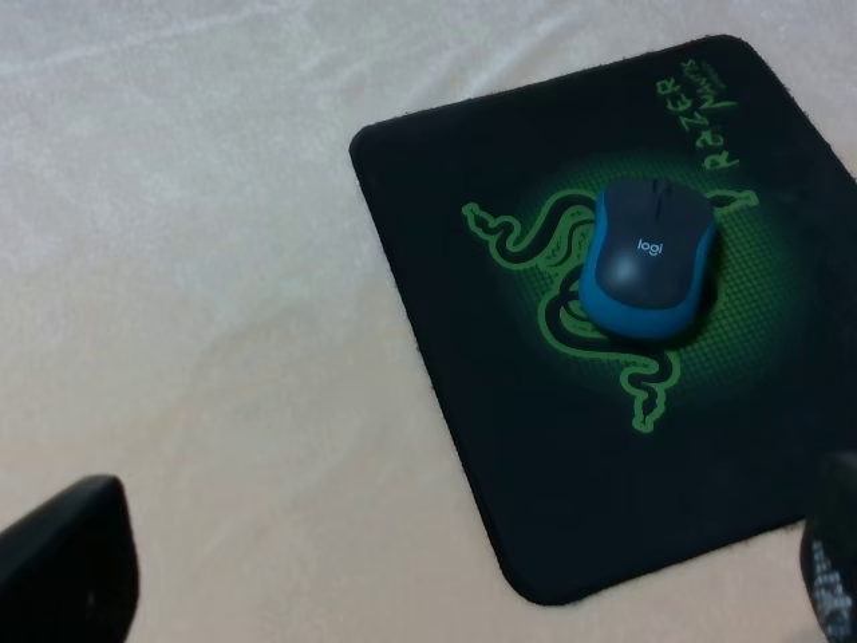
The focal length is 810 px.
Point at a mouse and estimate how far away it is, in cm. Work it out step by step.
Location: (644, 264)
Endpoints: (590, 246), (704, 271)
Size in the image = sqrt((704 - 590)^2 + (271 - 246)^2) = 117 px
Real size ≈ 5.2 cm
Distance = focal length * real size / size in the image = 810 * 5.2 / 117 = 36.0 cm
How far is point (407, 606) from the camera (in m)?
0.33
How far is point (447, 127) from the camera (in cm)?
46.0
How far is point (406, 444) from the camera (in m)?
0.37
